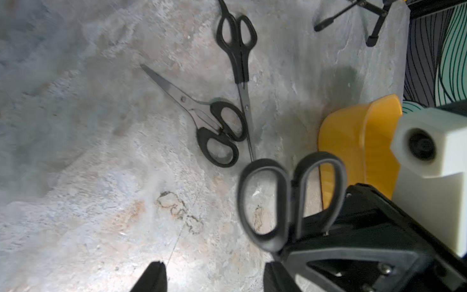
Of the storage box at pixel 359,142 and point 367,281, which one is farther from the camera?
the storage box at pixel 359,142
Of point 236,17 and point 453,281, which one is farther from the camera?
point 236,17
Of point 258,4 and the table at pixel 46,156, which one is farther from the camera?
point 258,4
